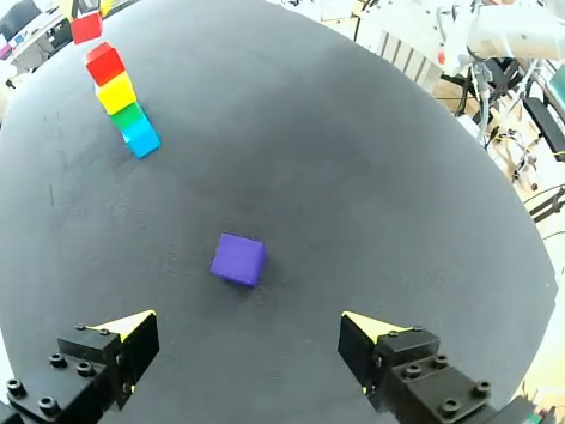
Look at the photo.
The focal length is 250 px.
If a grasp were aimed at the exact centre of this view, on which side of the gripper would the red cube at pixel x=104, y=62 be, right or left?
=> left
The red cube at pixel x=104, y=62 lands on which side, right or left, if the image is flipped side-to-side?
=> right
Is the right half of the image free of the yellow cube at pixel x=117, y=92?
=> yes
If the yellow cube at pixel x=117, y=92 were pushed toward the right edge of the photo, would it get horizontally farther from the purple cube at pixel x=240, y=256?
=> no
